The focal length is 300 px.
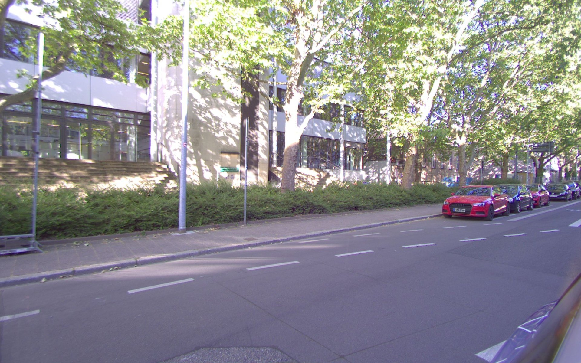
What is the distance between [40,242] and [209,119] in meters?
11.9

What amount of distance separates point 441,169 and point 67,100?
54.1 meters

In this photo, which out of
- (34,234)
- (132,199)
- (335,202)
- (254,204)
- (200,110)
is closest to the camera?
(34,234)

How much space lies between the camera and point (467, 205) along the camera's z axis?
12173mm

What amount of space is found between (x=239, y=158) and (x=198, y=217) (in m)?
9.97

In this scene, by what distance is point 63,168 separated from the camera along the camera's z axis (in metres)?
12.8

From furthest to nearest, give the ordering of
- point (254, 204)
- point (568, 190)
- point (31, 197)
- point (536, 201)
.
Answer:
1. point (568, 190)
2. point (536, 201)
3. point (254, 204)
4. point (31, 197)

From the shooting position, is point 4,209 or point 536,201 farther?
point 536,201

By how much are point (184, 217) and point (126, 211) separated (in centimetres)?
144

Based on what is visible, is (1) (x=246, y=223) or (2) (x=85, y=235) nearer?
(2) (x=85, y=235)

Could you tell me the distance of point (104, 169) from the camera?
541 inches

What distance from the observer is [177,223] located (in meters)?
8.17

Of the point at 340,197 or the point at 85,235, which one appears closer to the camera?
the point at 85,235

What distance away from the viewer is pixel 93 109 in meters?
21.5

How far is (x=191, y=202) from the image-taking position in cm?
914

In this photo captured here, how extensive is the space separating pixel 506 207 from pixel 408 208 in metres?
4.04

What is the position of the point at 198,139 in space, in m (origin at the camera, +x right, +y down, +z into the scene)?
(-4.94, -2.10, 16.81)

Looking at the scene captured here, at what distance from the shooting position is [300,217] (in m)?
10.8

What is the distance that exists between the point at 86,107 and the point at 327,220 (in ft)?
53.6

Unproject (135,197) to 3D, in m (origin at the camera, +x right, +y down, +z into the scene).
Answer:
(-4.18, 0.52, 8.33)

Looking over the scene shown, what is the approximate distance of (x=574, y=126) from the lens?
32.6 m

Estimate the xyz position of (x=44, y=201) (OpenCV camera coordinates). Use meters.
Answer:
(-5.58, 0.51, 6.91)

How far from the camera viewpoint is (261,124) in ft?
64.0
